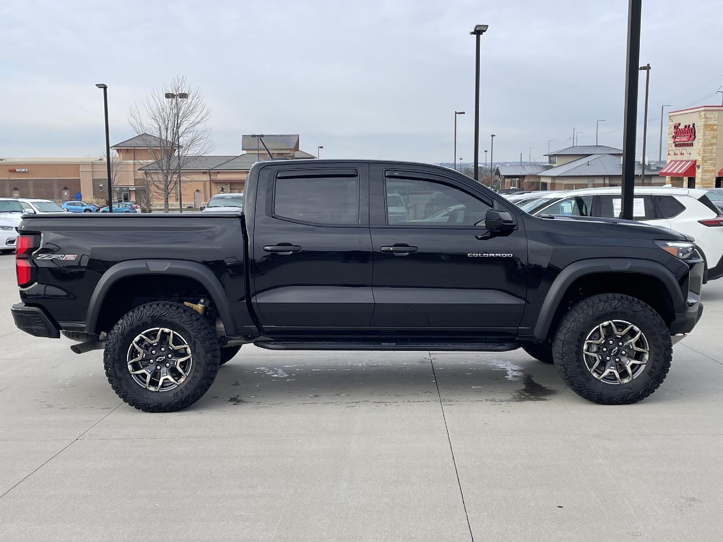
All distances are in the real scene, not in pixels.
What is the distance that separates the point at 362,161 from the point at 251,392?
2240 mm

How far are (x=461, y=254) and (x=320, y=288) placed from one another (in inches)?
44.9

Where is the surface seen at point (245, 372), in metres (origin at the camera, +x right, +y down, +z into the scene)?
(-1.14, 1.00, 6.98)

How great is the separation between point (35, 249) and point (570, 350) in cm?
427

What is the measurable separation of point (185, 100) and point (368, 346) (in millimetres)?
33367

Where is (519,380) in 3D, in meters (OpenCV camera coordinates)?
(1.45, 1.01, 6.53)

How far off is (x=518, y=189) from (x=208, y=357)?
60847 mm

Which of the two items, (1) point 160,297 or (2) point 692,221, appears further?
(2) point 692,221

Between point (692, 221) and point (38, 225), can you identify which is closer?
point (38, 225)

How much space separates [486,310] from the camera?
5609 millimetres

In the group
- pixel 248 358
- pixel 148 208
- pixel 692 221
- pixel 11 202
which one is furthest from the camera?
pixel 148 208

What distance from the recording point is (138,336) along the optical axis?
5.54 meters

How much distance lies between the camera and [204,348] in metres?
5.54

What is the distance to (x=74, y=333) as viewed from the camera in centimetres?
583

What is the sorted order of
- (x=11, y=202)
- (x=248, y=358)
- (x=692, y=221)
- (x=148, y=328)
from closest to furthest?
(x=148, y=328) → (x=248, y=358) → (x=692, y=221) → (x=11, y=202)

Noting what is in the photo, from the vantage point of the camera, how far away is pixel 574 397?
19.6ft

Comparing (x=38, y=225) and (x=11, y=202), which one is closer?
(x=38, y=225)

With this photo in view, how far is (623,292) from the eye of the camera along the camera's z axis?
6.00 metres

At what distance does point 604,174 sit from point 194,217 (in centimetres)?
5649

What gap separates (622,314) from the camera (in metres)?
5.55

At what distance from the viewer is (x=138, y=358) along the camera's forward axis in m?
5.56

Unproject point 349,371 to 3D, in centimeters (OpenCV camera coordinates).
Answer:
(-11, 98, 694)

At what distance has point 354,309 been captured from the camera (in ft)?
18.4
